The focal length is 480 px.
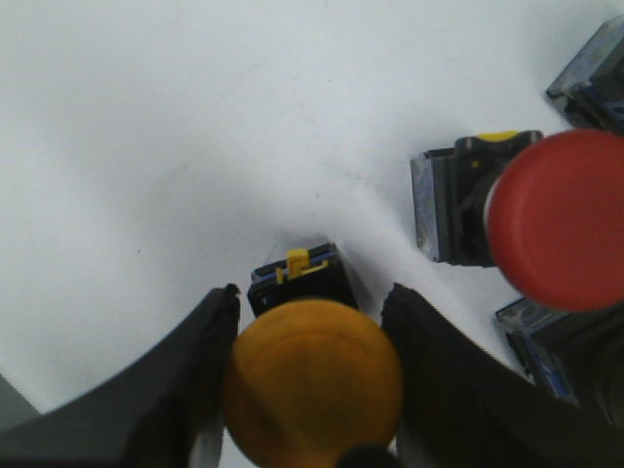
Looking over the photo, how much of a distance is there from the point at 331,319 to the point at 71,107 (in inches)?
4.83

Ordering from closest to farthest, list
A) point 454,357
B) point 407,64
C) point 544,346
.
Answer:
1. point 454,357
2. point 544,346
3. point 407,64

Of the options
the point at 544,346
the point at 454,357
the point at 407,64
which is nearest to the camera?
the point at 454,357

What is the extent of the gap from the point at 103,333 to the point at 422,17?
0.519ft

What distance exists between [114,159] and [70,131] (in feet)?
0.055

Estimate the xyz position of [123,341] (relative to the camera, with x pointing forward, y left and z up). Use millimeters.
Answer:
(172, 67, -45)

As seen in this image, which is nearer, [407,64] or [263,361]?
[263,361]

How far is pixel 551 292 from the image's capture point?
0.328ft

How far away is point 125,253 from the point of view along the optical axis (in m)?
0.169

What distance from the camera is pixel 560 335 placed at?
150 mm

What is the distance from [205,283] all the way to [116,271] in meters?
0.031

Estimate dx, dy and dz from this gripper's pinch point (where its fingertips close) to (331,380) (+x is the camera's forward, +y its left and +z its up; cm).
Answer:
(-2.4, -0.4, 0.1)

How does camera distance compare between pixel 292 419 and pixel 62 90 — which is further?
pixel 62 90

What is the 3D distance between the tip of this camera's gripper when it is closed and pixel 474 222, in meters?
0.055

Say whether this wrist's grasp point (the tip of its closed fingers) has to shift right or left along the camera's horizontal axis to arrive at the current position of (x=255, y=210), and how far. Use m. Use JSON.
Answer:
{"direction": "left", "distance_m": 0.020}

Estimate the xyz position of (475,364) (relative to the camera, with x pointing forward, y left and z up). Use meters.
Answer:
(0.079, -0.027, -0.025)

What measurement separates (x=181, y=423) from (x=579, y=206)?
0.085 m

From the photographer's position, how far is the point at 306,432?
0.091 m

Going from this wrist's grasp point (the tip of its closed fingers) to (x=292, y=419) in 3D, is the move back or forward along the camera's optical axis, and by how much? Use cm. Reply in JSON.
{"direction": "back", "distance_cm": 2.6}

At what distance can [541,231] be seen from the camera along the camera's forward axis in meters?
0.099

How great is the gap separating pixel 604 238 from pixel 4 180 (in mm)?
177

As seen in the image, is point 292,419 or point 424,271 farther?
point 424,271

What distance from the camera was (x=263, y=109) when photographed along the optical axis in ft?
0.553

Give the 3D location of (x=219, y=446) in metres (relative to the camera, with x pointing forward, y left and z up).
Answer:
(0.095, 0.018, -0.046)

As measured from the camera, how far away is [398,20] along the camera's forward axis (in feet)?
0.555

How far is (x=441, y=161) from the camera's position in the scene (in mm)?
140

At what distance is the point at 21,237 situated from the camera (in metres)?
0.166
